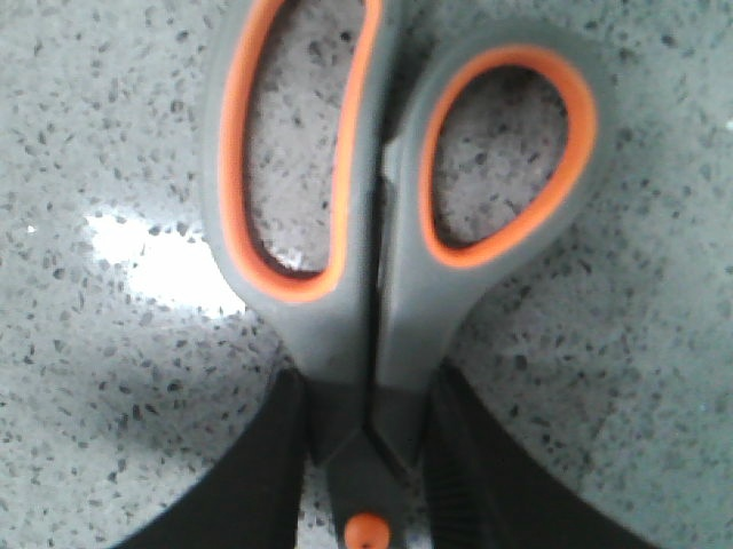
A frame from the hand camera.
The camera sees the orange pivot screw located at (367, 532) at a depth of 109 millimeters.
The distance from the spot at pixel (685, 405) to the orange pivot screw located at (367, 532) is 68 millimeters.
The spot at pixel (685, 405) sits 113 millimeters from the camera.
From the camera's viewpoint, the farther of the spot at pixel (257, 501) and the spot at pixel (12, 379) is the spot at pixel (12, 379).
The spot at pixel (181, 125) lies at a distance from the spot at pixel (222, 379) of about 48 millimeters.
